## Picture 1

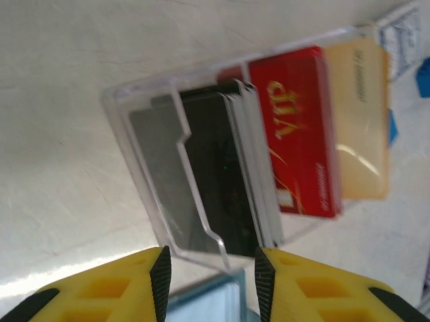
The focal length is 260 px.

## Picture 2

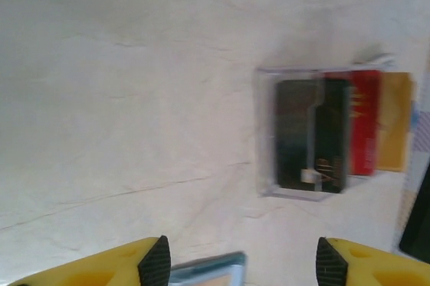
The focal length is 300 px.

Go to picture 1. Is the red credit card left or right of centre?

right

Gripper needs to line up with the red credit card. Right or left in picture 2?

right

